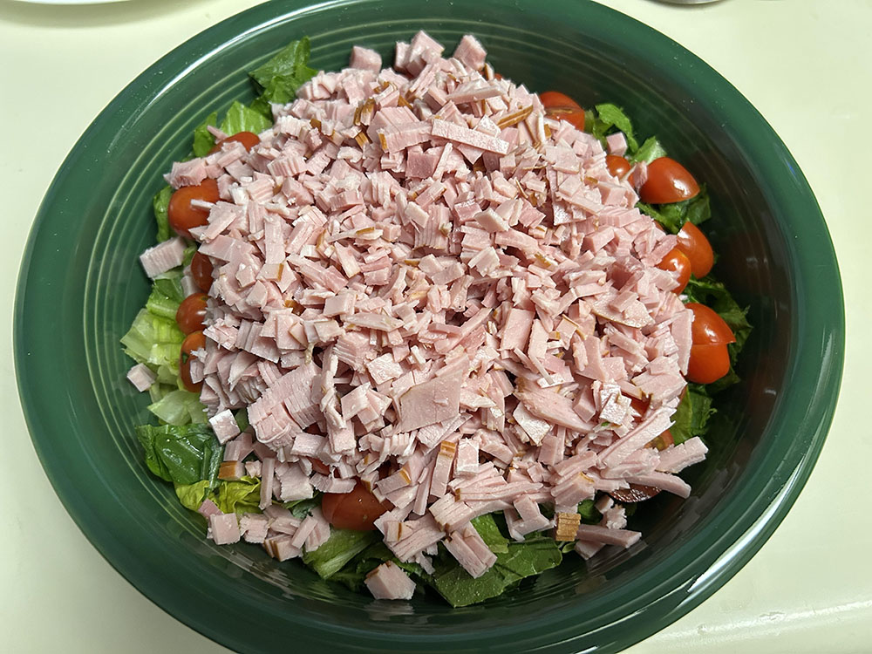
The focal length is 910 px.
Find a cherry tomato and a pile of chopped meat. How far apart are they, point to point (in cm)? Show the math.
Cherry tomato: at (352, 508), depth ≈ 32.7 cm
Pile of chopped meat: at (433, 316), depth ≈ 32.2 cm
Gap in the image plane ≈ 7.5 cm
Depth gap = 32.7 − 32.2 = 0.5 cm
Total distance = √(gap in the image plane² + depth gap²) = √(7.5² + 0.5²) = 7.5 cm
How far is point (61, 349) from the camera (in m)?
0.322
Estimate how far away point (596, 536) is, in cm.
33.1
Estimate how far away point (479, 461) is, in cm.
32.9
